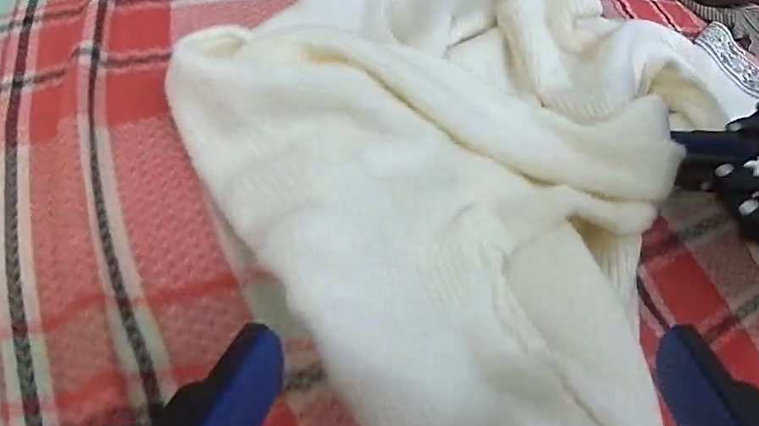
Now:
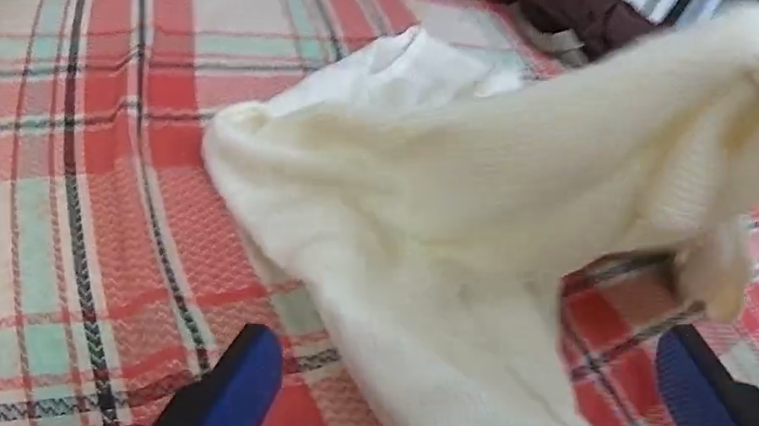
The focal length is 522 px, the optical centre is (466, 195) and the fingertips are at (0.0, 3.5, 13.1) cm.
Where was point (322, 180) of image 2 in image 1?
[311, 123]
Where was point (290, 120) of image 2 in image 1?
[275, 43]
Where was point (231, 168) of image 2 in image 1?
[197, 113]
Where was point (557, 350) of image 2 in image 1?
[635, 342]
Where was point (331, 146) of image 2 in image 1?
[326, 74]
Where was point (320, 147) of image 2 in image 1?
[311, 76]
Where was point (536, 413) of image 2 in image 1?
out of view
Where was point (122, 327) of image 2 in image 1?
[56, 342]
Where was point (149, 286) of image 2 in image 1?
[83, 288]
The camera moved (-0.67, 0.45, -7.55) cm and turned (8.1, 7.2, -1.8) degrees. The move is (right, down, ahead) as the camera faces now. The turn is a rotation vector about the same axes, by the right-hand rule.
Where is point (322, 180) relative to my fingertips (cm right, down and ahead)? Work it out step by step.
Match in image 1: (311, 123)
Lens distortion: small
Without the rotation = (311, 123) rotated by (-8.1, -7.2, 1.8) degrees = (240, 190)
Shift in x = 240 - 322 = -82 px
Pixels from centre = 240 - 466 = -226 px
Depth = (focal length × move right - pixels from centre × move ahead) / shift = (522 × (-0.67) - (-226) × (-7.55)) / (-82) = (-349.74 - 1706.3) / (-82) = -2056.04 / (-82) = 25.1 cm
Right of the camera ≈ -7.1 cm
Down from the camera ≈ -0.7 cm
Offset = (right, down, depth) - fingertips = (-7.1, -0.7, 25.1) - (0.0, 3.5, 13.1) = (-7.1, -4.2, 12.0) cm
Between the fingers? no
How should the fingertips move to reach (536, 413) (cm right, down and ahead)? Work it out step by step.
Match in image 1: out of view, so can't triangulate
Depth ≈ 21.1 cm
Right of the camera ≈ 3.0 cm
Down from the camera ≈ 9.5 cm
Offset = (right, down, depth) - fingertips = (3.0, 9.5, 21.1) - (0.0, 3.5, 13.1) = (3.0, 6.0, 8.0) cm
Between the fingers? no
